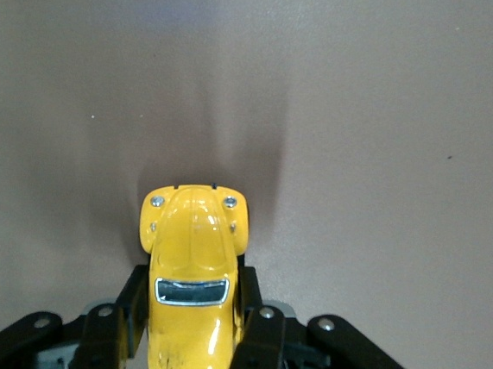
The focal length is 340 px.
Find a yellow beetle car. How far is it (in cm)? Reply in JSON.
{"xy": [194, 226], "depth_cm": 13.4}
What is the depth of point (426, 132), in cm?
15.4
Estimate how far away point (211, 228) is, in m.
0.134
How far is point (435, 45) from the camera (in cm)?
14.6
